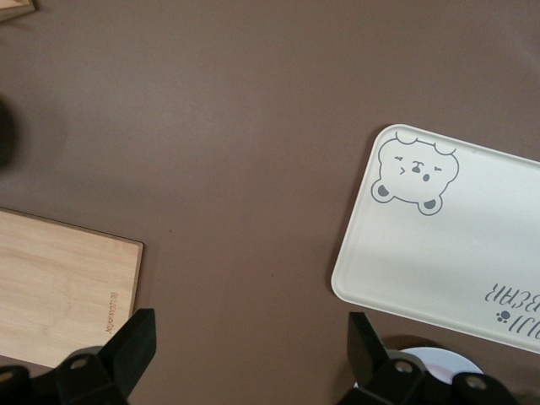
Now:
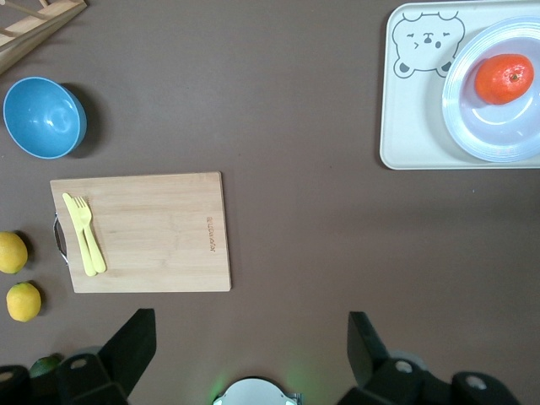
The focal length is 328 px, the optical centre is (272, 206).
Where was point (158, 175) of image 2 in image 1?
[66, 227]
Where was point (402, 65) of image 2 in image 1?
[382, 187]
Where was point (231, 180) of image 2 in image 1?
[153, 256]
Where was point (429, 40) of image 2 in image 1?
[417, 169]
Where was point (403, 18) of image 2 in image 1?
[395, 137]
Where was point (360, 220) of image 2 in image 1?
[291, 344]
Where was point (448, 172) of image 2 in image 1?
[403, 319]
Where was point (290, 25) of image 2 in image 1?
[267, 106]
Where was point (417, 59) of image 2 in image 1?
[399, 186]
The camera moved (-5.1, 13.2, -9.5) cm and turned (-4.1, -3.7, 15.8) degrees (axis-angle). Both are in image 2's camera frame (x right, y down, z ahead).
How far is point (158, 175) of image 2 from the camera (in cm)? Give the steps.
In image 1: (66, 227)
Lens distortion: small
With the camera's turn undone = (66, 227) rotated by (4.1, 3.7, -15.8) degrees = (105, 253)
Shift in y = 253 - 175 = 78 px
Pixels from centre = 253 - 206 = 47 px
Depth = (focal length × move down - pixels from centre × move ahead) / shift = (328 × 13.2 - 47 × (-9.5)) / 78 = (4329.6 - (-446.5)) / 78 = 4776.1 / 78 = 61.2 cm
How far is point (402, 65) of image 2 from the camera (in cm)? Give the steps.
In image 1: (382, 187)
Lens distortion: small
With the camera's turn undone = (382, 187) rotated by (4.1, 3.7, -15.8) degrees = (394, 130)
Shift in y = 130 - 65 = 65 px
Pixels from centre = 130 - 206 = -76 px
Depth = (focal length × move down - pixels from centre × move ahead) / shift = (328 × 13.2 - (-76) × (-9.5)) / 65 = (4329.6 - 722) / 65 = 3607.6 / 65 = 55.5 cm
